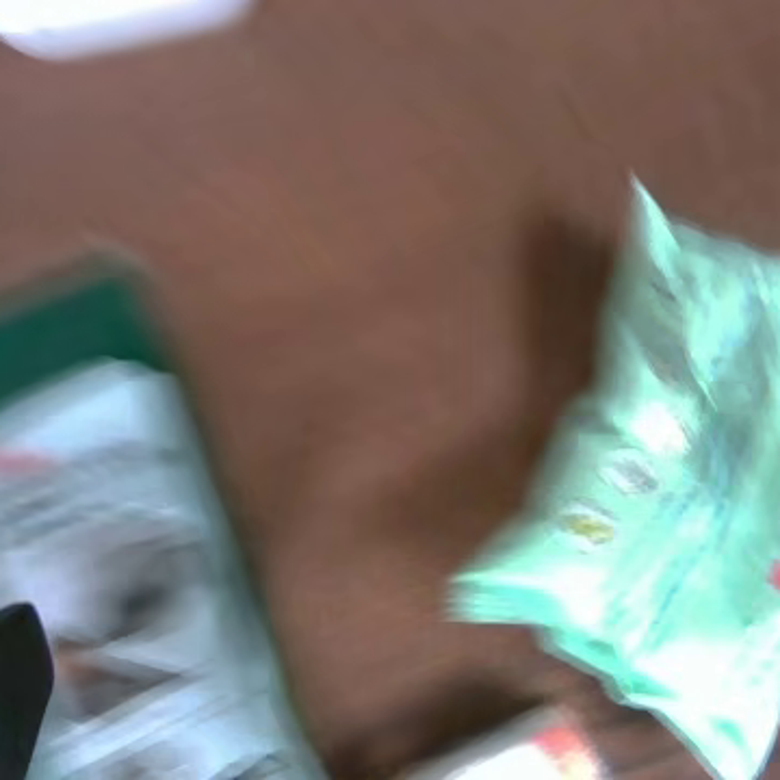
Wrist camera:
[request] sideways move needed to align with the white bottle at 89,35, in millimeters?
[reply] left by 109
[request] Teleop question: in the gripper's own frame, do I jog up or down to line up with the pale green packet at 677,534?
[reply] down
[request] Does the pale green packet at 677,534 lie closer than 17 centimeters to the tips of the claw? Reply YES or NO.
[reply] YES
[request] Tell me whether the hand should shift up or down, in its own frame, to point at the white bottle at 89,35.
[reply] up
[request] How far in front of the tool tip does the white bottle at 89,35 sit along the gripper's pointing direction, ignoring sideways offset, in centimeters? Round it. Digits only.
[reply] 20
